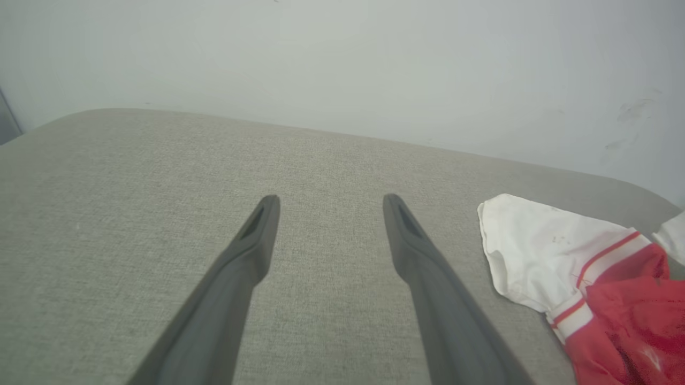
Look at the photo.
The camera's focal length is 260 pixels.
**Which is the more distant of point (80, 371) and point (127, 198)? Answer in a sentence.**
For point (80, 371) versus point (127, 198), the deeper object is point (127, 198).

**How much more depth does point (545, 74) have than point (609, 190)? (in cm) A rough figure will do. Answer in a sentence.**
Relative to the camera, point (545, 74) is deeper than point (609, 190) by 10 centimeters.

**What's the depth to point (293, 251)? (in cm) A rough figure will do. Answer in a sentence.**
The camera is separated from point (293, 251) by 21 centimeters.

